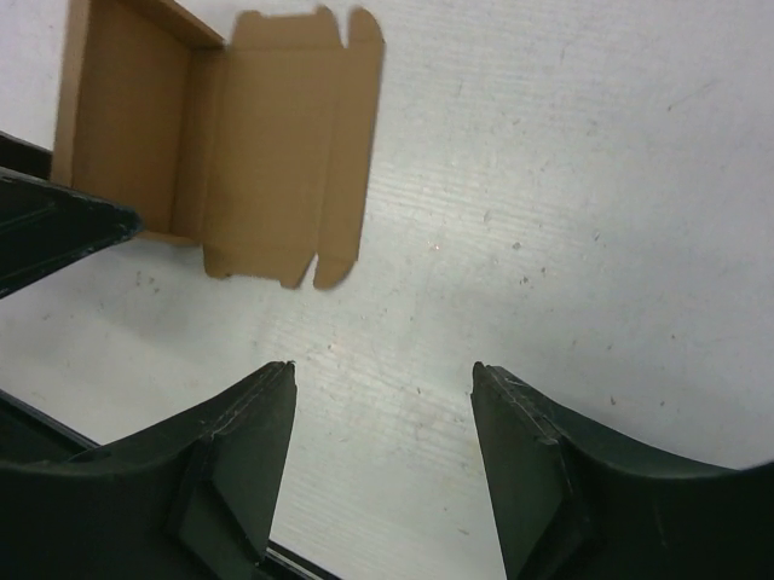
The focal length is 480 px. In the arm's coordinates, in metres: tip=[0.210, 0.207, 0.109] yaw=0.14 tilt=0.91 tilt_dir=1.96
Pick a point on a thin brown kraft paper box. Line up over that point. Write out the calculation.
Thin brown kraft paper box: pixel (235, 144)
Spot straight below the gripper: (439, 323)
Offset right in the image: about -0.128 m
Offset up in the image: about 0.108 m
Image right, in the arm's axes = (cos(yaw), sin(yaw)) = (cos(0.14), sin(0.14)) = (0.990, 0.140)
Image up, in the arm's axes = (-sin(yaw), cos(yaw)) = (-0.140, 0.990)
Move = offset right * image right + offset up * image up = -0.128 * (0.990, 0.140) + 0.108 * (-0.140, 0.990) = (-0.142, 0.089) m
Goal = tip + move = (0.210, 0.207) + (-0.142, 0.089) = (0.068, 0.296) m
Length of the move = sqrt((-0.142)^2 + 0.089^2) = 0.168 m
Lined up before the move (within 0.02 m)? 0.168 >= 0.02, so no
